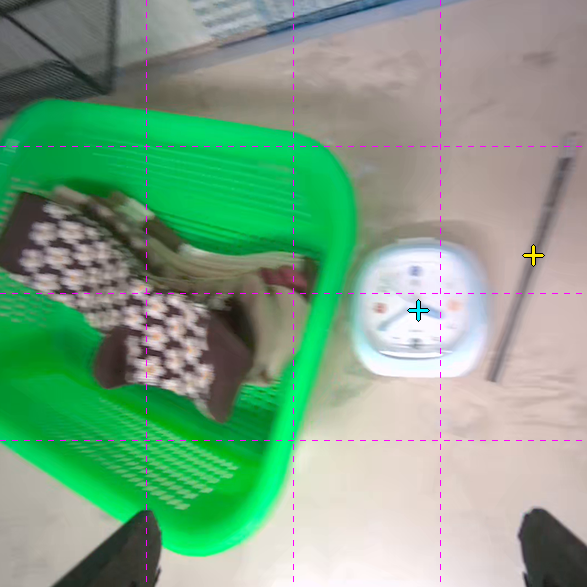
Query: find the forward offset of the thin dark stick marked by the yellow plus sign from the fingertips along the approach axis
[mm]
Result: 218
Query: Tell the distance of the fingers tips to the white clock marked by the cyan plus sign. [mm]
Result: 200
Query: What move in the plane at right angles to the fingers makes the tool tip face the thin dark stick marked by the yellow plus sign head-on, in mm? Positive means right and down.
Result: (146, -5)
